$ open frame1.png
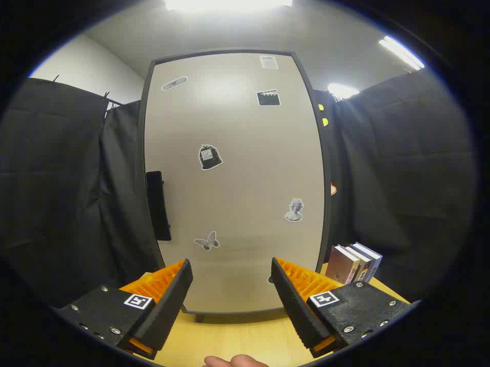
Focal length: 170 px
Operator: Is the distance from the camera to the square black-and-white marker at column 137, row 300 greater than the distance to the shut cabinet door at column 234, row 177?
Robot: no
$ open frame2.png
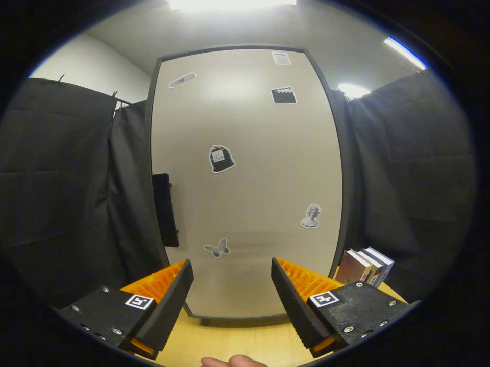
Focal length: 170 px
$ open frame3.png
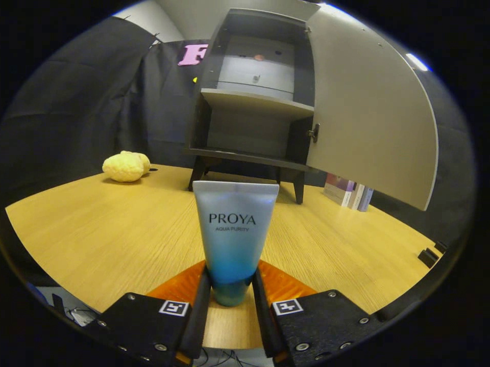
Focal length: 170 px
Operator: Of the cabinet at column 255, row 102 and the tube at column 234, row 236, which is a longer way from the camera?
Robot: The cabinet, by depth.
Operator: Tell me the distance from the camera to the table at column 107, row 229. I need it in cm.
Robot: 16.7 cm, roughly.
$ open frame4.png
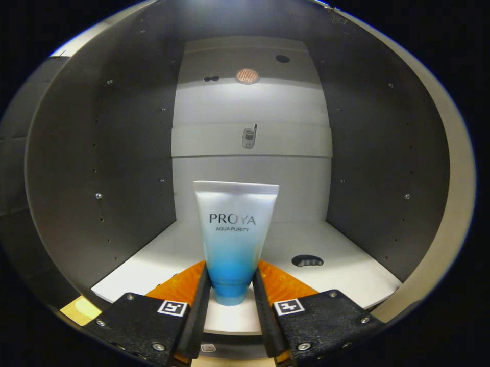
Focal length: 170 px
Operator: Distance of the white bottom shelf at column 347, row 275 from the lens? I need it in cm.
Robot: Close to 14.5 cm.
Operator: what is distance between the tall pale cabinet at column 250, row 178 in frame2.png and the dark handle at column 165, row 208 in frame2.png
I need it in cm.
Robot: About 16.3 cm apart.
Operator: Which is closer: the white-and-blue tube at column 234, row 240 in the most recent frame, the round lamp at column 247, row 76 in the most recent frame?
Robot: Should be the white-and-blue tube.
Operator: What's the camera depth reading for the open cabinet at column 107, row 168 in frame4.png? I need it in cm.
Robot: Its depth is about 14.3 cm.
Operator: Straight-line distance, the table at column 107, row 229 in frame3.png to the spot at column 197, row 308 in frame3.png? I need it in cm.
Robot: 19.7 cm
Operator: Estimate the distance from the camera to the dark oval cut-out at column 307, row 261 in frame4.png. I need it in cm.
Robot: The dark oval cut-out at column 307, row 261 in frame4.png sits about 19.2 cm away.
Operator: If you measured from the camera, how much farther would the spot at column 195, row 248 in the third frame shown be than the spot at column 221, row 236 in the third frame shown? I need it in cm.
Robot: Approximately 9.9 cm.
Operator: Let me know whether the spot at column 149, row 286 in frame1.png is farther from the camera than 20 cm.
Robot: no
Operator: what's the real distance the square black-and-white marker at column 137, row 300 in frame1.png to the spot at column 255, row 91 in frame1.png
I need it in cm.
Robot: approx 37.6 cm
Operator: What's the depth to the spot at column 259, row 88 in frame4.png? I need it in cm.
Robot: Looks like 30.5 cm.
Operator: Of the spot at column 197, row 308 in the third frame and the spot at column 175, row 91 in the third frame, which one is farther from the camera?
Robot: The spot at column 175, row 91 in the third frame lies farther out.
